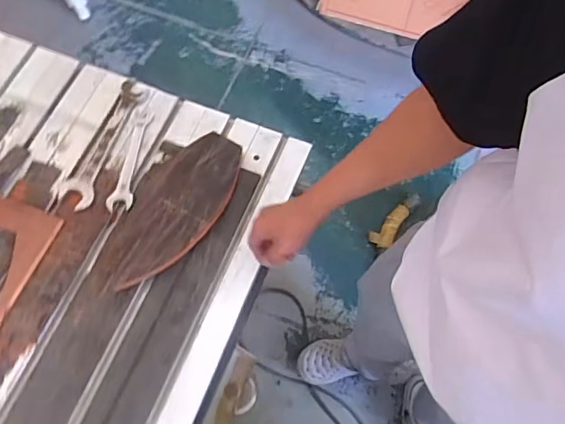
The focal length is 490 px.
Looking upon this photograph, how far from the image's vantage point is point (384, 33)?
1.78 meters

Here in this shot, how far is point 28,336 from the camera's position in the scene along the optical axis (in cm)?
73.5

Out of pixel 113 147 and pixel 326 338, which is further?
pixel 326 338

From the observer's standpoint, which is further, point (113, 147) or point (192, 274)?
point (113, 147)

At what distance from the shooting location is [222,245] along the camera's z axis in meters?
0.79

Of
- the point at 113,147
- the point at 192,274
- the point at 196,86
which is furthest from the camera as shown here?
the point at 196,86

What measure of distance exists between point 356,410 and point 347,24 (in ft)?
4.40

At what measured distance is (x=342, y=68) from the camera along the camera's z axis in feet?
5.84

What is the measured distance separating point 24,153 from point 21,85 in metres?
0.14

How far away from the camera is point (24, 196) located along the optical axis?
32.33 inches

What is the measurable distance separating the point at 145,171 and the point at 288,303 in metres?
0.79

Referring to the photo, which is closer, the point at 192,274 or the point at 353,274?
the point at 192,274

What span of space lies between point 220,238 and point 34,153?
35.9 centimetres

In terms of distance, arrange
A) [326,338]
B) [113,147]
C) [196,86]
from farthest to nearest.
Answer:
[196,86] → [326,338] → [113,147]

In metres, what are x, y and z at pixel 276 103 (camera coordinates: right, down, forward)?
(-0.020, -0.384, 1.733)

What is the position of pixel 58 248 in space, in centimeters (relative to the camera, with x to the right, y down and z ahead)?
(-34.8, 5.7, 78.1)

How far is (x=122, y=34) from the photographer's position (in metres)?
1.85

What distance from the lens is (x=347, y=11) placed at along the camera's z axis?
1788mm

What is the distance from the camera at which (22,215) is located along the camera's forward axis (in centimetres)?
78.8

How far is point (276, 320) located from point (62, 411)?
0.82 m

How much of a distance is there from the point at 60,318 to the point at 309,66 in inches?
52.08

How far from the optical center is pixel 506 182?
1.438ft

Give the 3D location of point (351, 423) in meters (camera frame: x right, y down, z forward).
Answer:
(0.197, 0.604, 1.390)
